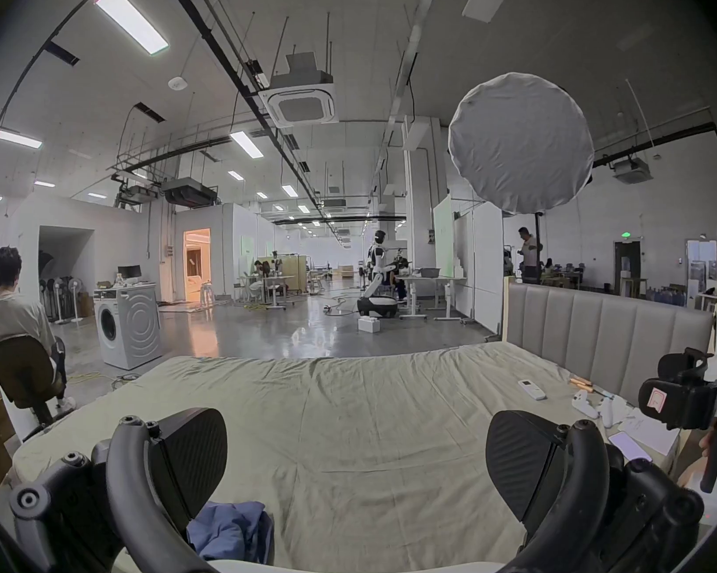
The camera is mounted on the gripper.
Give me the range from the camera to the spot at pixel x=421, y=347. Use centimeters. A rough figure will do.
Roughly 274 centimeters.
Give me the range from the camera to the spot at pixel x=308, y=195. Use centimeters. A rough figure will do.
Roughly 795 centimeters.
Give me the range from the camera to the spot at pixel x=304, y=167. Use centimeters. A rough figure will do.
Roughly 826 centimeters.
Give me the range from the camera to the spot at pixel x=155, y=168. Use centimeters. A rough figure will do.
Roughly 527 centimeters.
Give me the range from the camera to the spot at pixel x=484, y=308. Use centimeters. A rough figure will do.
Roughly 320 centimeters.
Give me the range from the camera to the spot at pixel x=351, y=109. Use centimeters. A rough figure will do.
Roughly 563 centimeters.
